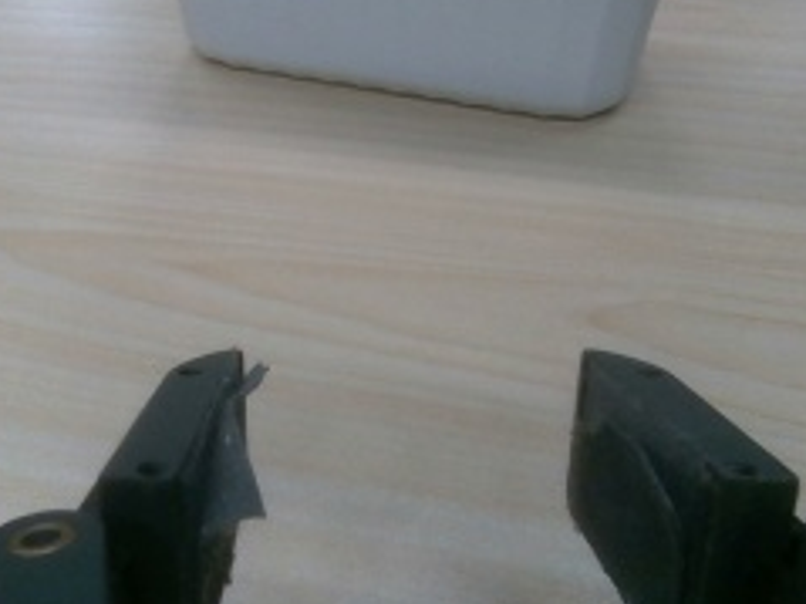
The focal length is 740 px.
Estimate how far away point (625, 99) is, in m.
0.225
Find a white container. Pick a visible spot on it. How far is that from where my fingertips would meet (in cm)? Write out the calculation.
Where the fingertips would meet: pixel (401, 396), depth: about 11.2 cm
White container: pixel (504, 28), depth: about 20.1 cm
Forward = object depth - fingertip depth = 20.1 - 11.2 = 8.9 cm
Right of the fingertips: about 3.5 cm
Down from the fingertips: about -9.6 cm
Straight-line distance = sqrt(forward^2 + right^2 + down^2) = sqrt(8.9^2 + 3.5^2 + (-9.6)^2) = 13.6 cm
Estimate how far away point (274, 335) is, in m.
0.163
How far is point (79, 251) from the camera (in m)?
0.184
